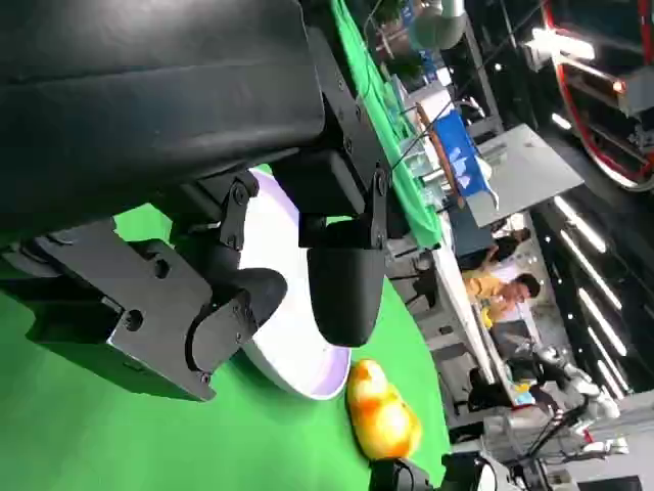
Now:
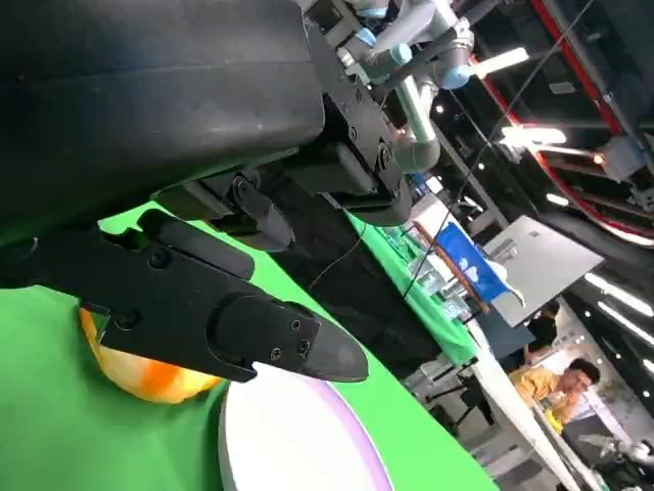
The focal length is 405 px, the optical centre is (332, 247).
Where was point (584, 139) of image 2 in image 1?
[612, 61]
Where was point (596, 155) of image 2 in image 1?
[617, 82]
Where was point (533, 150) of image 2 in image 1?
[557, 62]
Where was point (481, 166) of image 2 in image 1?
[498, 66]
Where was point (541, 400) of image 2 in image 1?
[482, 299]
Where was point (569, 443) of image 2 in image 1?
[493, 337]
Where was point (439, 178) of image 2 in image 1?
[451, 70]
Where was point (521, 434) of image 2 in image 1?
[458, 317]
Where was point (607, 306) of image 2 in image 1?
[567, 235]
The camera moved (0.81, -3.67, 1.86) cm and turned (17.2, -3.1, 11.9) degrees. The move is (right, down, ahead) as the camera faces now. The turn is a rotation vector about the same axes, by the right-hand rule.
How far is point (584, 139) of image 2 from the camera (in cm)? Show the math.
Same point in image 1: (612, 61)
Lens distortion: small
Without the rotation = (612, 61) rotated by (-17.2, 3.1, -11.9) degrees = (584, 139)
Parallax in x = 584 - 584 = 0 px, too small to triangulate
Estimated depth ~ 492.0 cm
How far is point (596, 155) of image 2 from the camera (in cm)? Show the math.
Same point in image 1: (617, 82)
Lens distortion: small
Without the rotation = (617, 82) rotated by (-17.2, 3.1, -11.9) degrees = (596, 155)
Parallax in x = 596 - 596 = 0 px, too small to triangulate
Estimated depth ~ 422.4 cm
